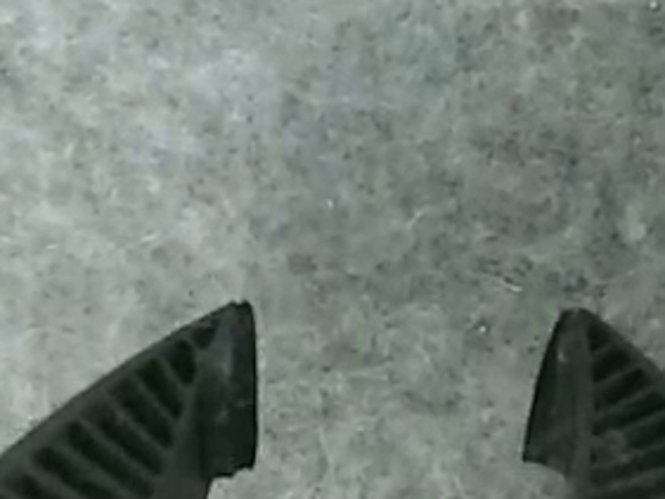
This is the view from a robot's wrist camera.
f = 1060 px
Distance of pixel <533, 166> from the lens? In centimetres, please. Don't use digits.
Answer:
sixteen centimetres
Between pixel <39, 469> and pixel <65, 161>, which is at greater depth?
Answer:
pixel <65, 161>
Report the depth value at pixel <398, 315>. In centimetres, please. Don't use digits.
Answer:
sixteen centimetres
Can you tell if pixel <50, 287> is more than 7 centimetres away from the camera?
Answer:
yes
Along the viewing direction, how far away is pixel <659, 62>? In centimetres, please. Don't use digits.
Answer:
fifteen centimetres
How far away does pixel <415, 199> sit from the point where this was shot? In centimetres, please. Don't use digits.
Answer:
sixteen centimetres
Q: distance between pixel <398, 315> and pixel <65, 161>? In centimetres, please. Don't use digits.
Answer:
five centimetres
